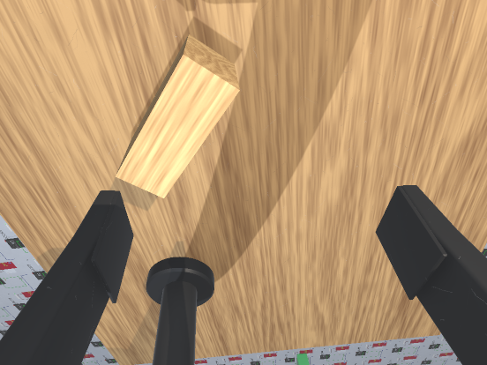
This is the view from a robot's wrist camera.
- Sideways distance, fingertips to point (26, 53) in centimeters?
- left 16.5 centimeters
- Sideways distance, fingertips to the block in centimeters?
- left 3.8 centimeters
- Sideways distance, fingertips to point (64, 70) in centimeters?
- left 13.8 centimeters
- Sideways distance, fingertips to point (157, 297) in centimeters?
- left 9.2 centimeters
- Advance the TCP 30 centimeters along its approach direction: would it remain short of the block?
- no
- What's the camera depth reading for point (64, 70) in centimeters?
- about 25.4 centimeters
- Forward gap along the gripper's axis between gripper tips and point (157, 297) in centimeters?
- about 14.3 centimeters
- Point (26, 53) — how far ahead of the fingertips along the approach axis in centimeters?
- about 18.5 centimeters
